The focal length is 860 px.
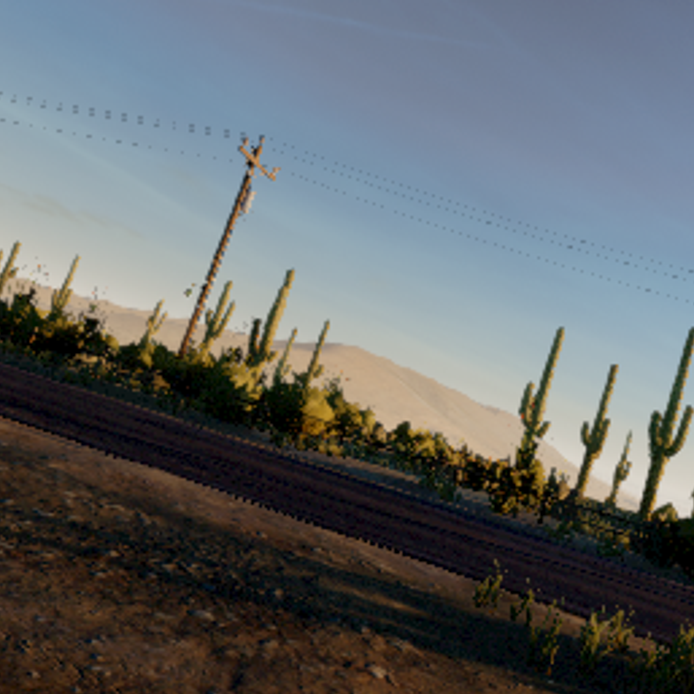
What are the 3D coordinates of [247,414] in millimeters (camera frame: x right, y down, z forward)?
(-2372, 1743, 23163)

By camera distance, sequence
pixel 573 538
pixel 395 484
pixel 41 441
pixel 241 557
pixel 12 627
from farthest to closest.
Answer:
pixel 395 484, pixel 573 538, pixel 41 441, pixel 241 557, pixel 12 627

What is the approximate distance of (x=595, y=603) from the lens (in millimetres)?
9491

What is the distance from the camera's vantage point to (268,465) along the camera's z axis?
48.9 feet

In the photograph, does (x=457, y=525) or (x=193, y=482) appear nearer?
(x=193, y=482)

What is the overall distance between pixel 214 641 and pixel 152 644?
1.29 ft

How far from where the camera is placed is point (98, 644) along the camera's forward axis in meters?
4.37

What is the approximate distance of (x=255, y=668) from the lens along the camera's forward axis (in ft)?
15.1

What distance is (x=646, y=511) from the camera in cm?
4072

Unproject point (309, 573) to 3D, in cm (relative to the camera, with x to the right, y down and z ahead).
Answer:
(-23, 180, 712)

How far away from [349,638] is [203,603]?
92 centimetres

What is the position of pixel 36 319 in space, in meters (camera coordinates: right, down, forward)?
(-8.60, -0.81, 26.25)

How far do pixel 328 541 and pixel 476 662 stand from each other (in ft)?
10.7

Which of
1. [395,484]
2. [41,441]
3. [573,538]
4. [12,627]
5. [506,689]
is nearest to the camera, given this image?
[12,627]

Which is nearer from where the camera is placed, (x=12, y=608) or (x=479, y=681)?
(x=12, y=608)

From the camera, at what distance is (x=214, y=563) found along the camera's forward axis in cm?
665

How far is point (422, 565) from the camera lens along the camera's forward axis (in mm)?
9141

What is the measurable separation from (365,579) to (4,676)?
4.14m

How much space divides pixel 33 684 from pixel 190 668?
80 centimetres

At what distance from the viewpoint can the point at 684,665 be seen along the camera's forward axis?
674cm

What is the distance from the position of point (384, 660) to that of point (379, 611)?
3.76 ft

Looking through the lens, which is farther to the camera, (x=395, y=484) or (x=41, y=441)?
(x=395, y=484)

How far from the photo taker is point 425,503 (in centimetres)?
1708
